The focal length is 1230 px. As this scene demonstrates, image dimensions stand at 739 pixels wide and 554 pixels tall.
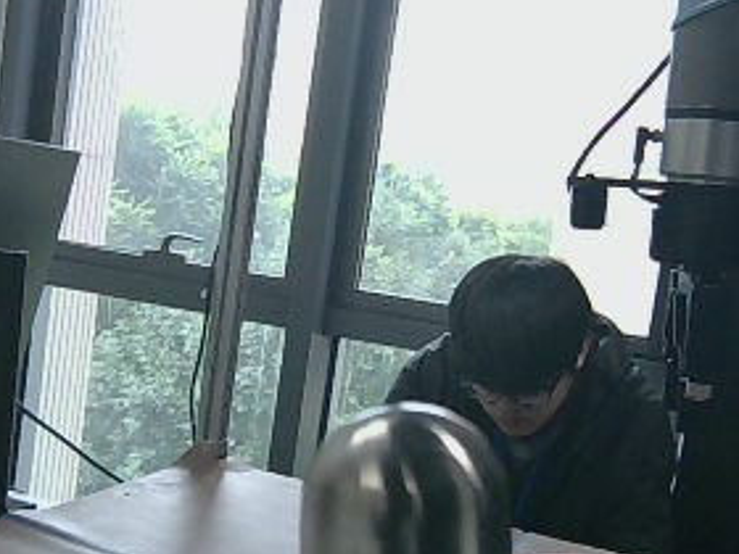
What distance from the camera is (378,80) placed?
108.29 inches

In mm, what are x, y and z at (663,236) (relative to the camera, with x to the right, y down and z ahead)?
(202, -28, 854)

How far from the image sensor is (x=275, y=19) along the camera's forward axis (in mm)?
1395

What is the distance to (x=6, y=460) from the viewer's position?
1.224 m

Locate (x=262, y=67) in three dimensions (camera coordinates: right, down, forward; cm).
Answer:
(-12.1, -23.6, 139.0)

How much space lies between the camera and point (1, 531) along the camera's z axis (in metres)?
1.062

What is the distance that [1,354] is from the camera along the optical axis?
1.208m

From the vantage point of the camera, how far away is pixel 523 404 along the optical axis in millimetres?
1793

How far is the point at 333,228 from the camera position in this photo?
2761mm

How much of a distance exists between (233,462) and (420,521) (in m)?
1.358

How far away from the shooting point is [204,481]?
1346 millimetres

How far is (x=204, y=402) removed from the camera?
1420 millimetres

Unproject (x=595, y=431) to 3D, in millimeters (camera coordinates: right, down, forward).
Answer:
(341, 234, 1865)
